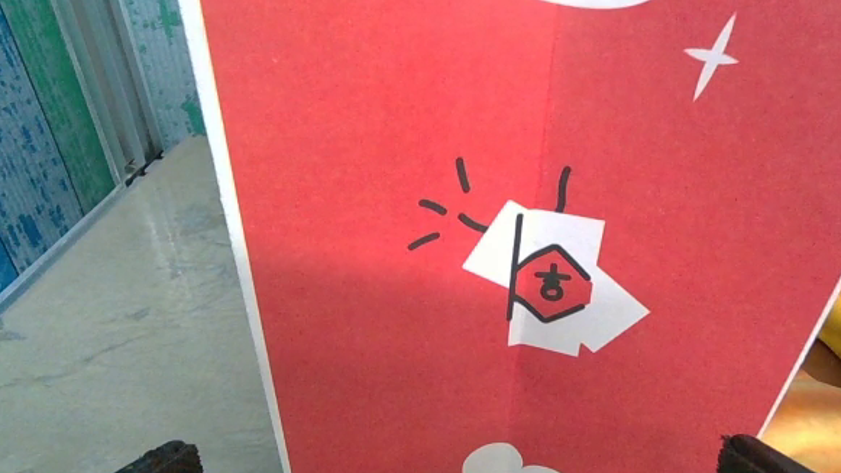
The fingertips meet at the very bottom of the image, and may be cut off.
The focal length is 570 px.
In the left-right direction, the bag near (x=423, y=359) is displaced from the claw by 0.7 cm to the left.
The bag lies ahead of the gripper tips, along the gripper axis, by 2.9 cm.
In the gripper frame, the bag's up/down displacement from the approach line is 0.2 cm up.
